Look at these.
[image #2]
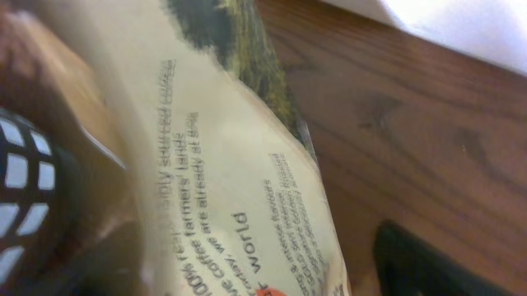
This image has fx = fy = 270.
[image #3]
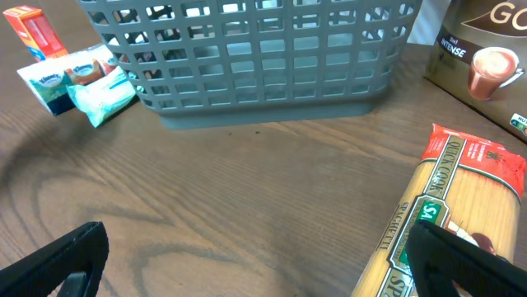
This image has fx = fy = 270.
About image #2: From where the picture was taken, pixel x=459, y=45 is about 22 cm away.
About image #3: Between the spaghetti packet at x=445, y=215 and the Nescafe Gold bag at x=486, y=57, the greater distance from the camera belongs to the Nescafe Gold bag.
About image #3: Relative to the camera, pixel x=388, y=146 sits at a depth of 33 cm.
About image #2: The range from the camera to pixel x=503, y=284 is 18 cm.
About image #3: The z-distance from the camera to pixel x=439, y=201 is 23 cm.
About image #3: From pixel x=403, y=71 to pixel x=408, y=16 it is 21 cm.
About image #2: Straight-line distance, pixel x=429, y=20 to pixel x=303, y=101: 12 cm.
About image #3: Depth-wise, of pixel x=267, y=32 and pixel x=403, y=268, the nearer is pixel x=403, y=268.
